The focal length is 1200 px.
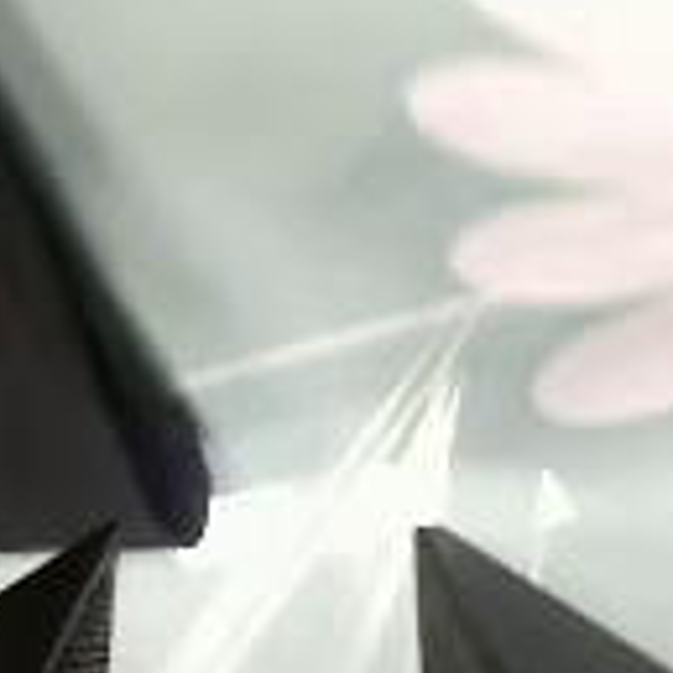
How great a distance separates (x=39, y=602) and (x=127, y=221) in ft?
0.203

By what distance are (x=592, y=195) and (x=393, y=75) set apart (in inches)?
1.14

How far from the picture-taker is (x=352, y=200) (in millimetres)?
166

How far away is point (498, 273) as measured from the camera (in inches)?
6.42

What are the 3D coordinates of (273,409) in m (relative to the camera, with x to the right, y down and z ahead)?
(-0.010, 0.012, 0.199)

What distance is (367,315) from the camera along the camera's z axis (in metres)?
0.177

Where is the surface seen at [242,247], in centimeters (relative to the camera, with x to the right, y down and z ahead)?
(-1.4, -1.3, 18.0)

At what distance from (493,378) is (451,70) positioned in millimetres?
48

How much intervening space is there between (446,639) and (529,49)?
0.086 meters

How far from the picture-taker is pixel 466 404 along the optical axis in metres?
0.180

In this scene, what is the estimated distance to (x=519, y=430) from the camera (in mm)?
179

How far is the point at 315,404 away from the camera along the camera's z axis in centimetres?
19.4

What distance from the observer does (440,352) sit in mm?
176

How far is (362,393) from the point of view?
0.188 meters

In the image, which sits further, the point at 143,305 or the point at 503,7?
the point at 143,305

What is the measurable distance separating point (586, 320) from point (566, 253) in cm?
1.1

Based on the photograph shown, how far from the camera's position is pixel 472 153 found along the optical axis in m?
0.154

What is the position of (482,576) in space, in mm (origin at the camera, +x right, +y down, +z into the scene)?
(20, 34, 171)
